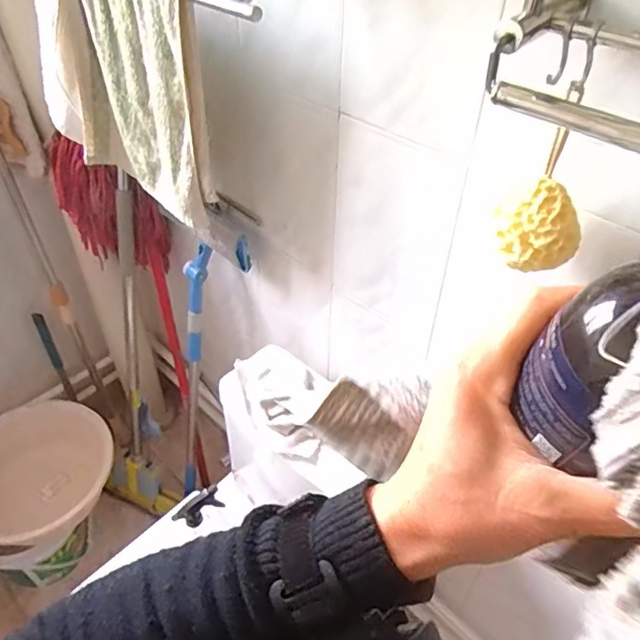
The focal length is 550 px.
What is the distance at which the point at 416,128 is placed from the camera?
66.1 centimetres

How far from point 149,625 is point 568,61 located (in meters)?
0.498

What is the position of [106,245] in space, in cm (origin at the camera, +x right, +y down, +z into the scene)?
(-48.6, -17.1, 123.4)

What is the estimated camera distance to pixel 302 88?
758 mm

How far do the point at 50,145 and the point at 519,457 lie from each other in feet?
3.757

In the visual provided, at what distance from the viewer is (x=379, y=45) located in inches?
24.80

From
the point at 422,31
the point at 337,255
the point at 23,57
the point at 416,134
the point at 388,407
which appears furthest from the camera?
the point at 23,57

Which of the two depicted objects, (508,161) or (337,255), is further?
(337,255)

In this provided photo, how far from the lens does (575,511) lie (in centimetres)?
21.3

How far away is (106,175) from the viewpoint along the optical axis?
43.26 inches

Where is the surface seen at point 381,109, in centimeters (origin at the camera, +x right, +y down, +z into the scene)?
(7.5, -25.9, 67.6)

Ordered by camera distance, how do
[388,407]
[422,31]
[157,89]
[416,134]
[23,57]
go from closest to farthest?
1. [388,407]
2. [422,31]
3. [416,134]
4. [157,89]
5. [23,57]

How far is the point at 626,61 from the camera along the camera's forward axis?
474 millimetres

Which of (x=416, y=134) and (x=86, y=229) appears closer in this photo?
(x=416, y=134)

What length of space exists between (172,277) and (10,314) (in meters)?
0.465

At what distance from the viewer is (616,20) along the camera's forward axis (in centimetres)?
46.2

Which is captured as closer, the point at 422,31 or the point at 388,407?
the point at 388,407

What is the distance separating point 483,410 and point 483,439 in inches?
0.46

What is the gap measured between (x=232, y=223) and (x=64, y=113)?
345mm

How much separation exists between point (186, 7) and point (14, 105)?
57.5 centimetres

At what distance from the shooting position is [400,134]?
680 mm

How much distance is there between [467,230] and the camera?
688 millimetres

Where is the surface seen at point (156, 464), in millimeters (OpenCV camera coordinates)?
(-463, 405, 1562)
